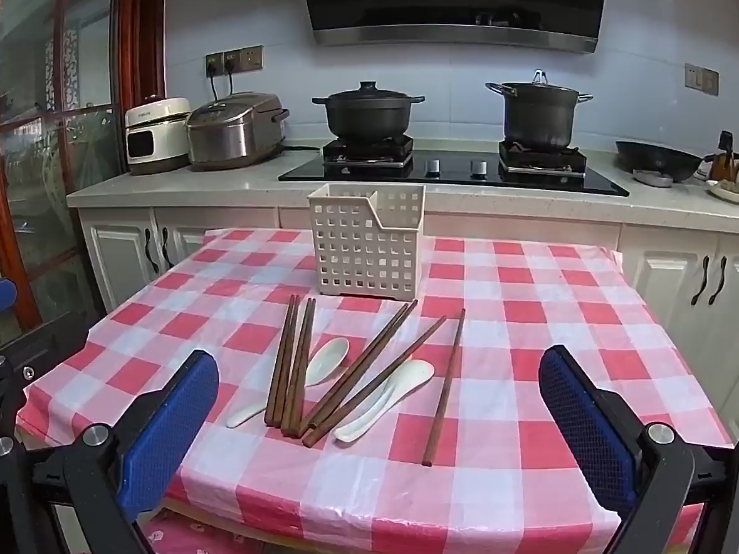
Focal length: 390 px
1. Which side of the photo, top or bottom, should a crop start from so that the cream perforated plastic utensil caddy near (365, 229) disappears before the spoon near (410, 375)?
top
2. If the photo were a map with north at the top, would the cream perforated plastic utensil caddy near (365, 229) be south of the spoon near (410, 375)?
no
